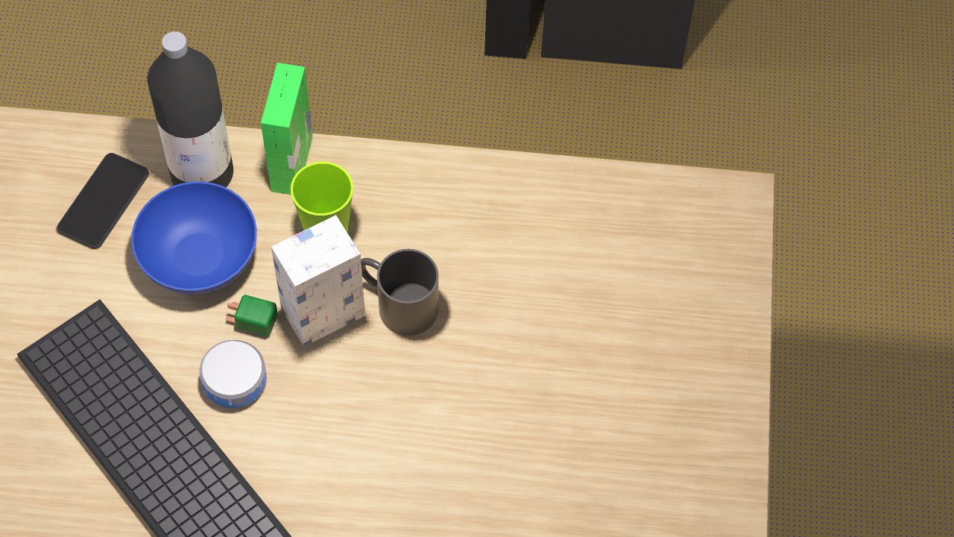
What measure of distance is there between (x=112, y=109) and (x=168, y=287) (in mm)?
1319

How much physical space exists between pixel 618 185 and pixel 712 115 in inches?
45.29

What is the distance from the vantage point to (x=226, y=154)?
100.99 inches

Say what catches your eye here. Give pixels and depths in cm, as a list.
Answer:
- phone [103, 201]: 259.3 cm
- keyboard [144, 432]: 242.4 cm

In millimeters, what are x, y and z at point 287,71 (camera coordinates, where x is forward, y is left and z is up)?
(2498, 251, 260)

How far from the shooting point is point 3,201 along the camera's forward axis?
2600 mm

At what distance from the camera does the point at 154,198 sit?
2.541m

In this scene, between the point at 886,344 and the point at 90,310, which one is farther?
the point at 886,344

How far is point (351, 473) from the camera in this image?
95.15 inches

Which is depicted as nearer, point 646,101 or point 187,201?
point 187,201

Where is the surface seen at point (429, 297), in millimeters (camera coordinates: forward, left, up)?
(2443, 61, -38)

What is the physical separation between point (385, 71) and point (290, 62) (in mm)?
192

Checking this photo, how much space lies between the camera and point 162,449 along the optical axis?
2410 millimetres

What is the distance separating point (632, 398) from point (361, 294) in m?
0.380

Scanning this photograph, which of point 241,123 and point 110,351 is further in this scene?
point 241,123

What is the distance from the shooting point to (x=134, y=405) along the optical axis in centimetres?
244.1

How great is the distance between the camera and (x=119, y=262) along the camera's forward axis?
8.391 feet

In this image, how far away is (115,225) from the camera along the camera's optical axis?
2.584 meters
